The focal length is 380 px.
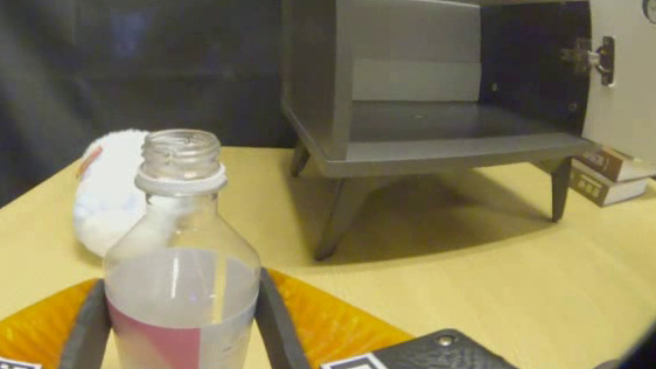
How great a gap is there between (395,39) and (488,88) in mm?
230

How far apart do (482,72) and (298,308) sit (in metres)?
0.709

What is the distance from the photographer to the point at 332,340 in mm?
110

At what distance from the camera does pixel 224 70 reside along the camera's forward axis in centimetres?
74.6

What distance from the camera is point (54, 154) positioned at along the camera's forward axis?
71.4cm

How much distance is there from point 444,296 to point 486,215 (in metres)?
0.246

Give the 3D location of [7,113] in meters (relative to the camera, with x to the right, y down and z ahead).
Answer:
(-0.742, -0.156, 0.622)

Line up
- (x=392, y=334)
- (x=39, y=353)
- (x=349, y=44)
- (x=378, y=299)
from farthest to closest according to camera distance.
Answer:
(x=378, y=299) > (x=349, y=44) > (x=392, y=334) > (x=39, y=353)

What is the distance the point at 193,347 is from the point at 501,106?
694mm

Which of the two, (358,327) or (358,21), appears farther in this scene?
(358,21)

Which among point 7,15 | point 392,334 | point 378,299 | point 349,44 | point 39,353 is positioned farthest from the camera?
point 7,15

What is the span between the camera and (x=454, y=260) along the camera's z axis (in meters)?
0.485

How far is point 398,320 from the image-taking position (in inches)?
14.60

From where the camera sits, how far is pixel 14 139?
657 mm

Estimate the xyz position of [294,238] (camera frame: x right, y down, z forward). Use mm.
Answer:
(-41, 83, 503)

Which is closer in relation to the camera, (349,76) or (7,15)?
(349,76)

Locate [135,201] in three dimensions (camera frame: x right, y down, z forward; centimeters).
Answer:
(-18.5, 2.5, 33.3)

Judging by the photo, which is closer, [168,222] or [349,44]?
[168,222]

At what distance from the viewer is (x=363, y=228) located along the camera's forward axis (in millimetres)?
552

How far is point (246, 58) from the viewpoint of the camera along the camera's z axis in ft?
2.452

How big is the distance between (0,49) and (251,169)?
675 millimetres

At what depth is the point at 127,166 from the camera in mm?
350

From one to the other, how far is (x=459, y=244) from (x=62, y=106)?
86.0 centimetres
